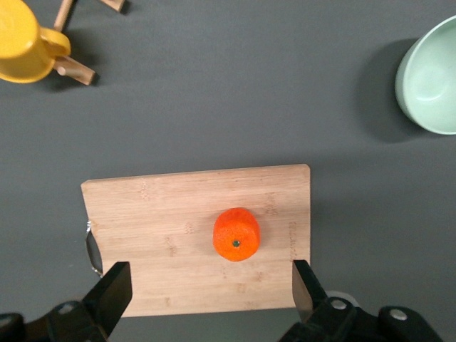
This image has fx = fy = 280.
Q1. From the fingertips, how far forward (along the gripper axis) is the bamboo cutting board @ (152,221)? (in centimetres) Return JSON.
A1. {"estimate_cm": 24.8}

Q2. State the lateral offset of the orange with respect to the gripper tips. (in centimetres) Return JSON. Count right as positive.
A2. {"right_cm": 1.9}

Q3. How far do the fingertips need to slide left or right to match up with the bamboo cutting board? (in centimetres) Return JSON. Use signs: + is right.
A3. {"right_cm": -10.6}

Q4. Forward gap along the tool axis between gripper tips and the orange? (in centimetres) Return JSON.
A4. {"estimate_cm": 19.2}

